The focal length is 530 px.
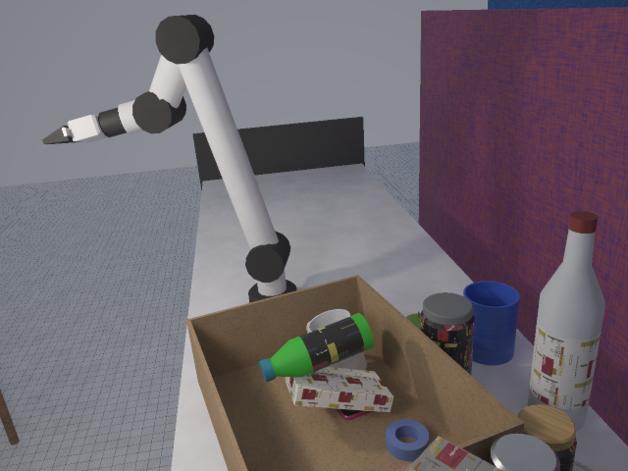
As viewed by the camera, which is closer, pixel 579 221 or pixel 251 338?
pixel 579 221

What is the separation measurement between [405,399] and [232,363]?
11.35 inches

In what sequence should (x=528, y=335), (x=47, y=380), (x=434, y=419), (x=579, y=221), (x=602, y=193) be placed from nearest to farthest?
(x=579, y=221) < (x=434, y=419) < (x=602, y=193) < (x=528, y=335) < (x=47, y=380)

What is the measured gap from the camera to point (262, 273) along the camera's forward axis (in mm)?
1020

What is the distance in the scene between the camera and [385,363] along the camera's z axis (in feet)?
2.897

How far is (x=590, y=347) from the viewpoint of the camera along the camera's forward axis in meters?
0.673

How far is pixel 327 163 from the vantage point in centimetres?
198.5

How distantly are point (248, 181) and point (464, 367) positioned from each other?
1.601ft

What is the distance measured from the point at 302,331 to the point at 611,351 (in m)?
0.635

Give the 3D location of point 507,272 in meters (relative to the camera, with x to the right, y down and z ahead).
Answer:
(0.529, 0.101, 1.460)

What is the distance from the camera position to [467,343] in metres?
0.761

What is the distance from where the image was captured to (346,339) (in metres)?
0.733

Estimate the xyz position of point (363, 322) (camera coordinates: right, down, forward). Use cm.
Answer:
(6.9, 12.2, 74.7)

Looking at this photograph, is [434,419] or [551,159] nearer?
[434,419]

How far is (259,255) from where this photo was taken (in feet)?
3.299

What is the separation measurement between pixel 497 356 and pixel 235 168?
547mm

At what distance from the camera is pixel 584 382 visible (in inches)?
27.33
